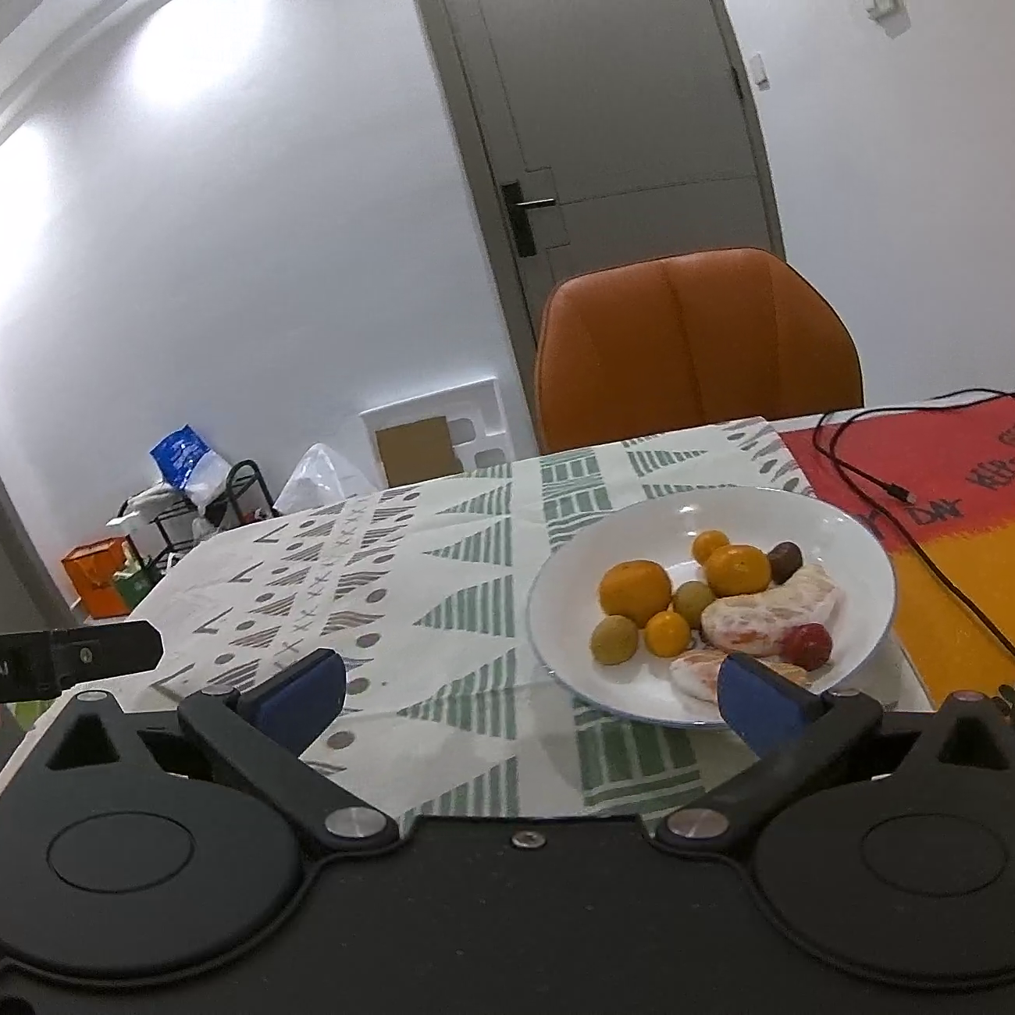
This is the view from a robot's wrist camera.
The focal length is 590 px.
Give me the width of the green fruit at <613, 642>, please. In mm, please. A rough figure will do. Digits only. 26
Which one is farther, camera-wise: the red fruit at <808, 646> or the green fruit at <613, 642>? green fruit
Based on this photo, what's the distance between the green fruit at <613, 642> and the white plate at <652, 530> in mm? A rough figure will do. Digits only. 101
